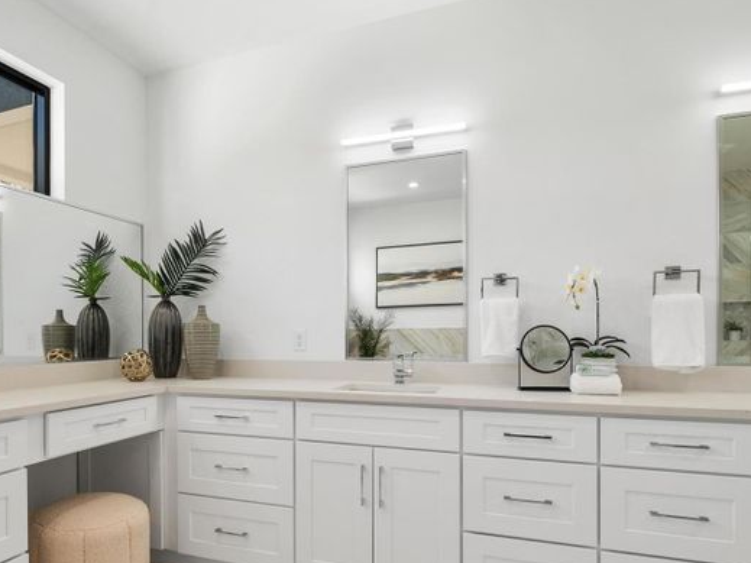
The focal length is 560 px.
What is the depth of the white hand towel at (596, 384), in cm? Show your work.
Edges: (570, 383), (622, 385)
Real size: about 20.0 cm
Size in pixels = sqrt((622 - 570)^2 + (385 - 383)^2) = 52 px
Distance = focal length * real size / size in pixels = 560 * 20.0 / 52 = 215.4 cm
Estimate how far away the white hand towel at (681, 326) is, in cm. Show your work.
Edges: (678, 292), (678, 369)
Real size: about 29.7 cm
Size in pixels = 369 - 292 = 77 px
Distance = focal length * real size / size in pixels = 560 * 29.7 / 77 = 216.0 cm
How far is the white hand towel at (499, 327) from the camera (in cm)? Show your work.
Edges: (499, 297), (498, 358)
Real size: about 26.6 cm
Size in pixels = sqrt((499 - 498)^2 + (358 - 297)^2) = 61 px
Distance = focal length * real size / size in pixels = 560 * 26.6 / 61 = 244.2 cm
